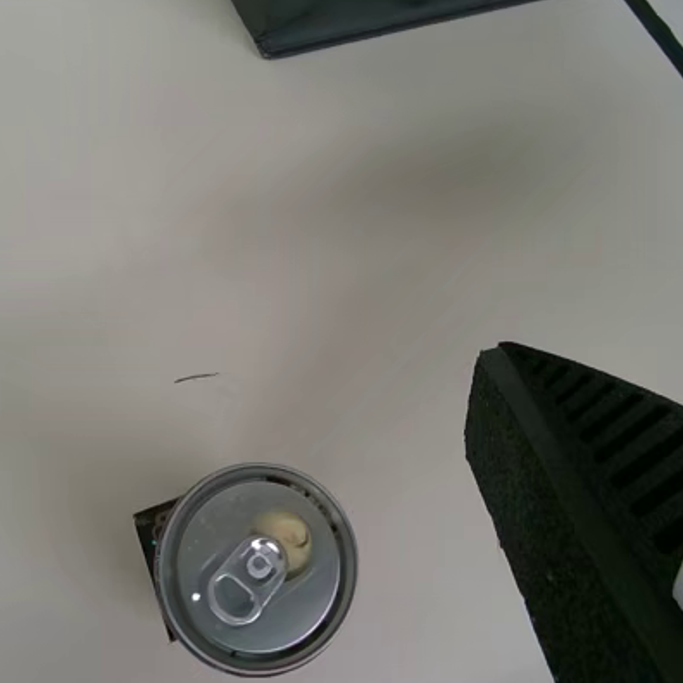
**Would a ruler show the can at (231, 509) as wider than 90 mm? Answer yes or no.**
no

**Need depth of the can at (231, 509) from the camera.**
around 18.7 cm

